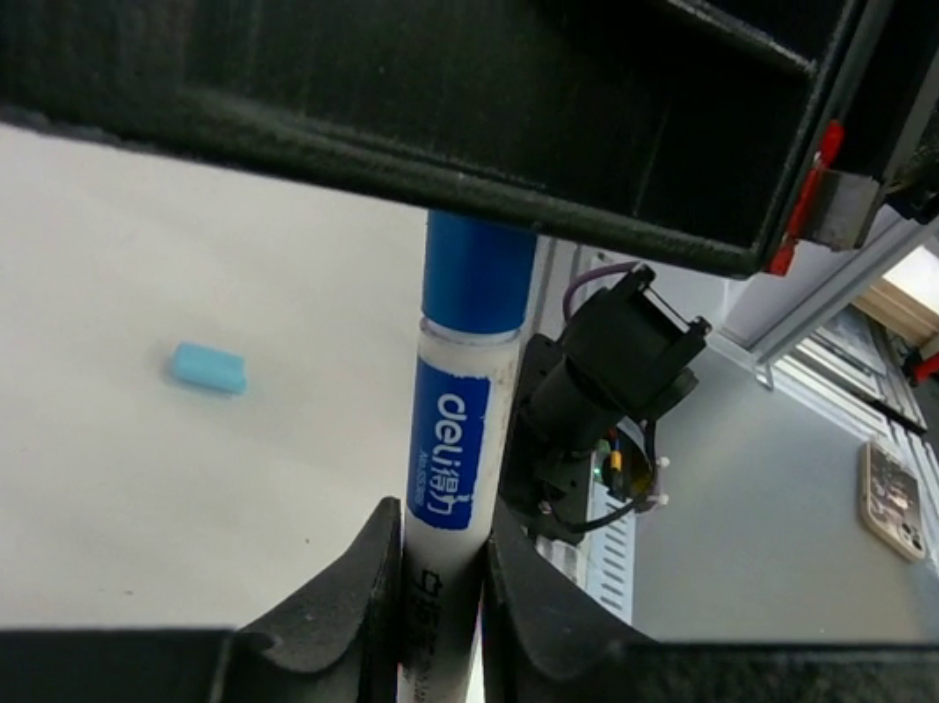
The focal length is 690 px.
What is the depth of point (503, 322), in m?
0.095
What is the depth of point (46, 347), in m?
0.387
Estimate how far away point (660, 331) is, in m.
0.427
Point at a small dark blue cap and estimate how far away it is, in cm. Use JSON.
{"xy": [477, 262], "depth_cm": 8.8}
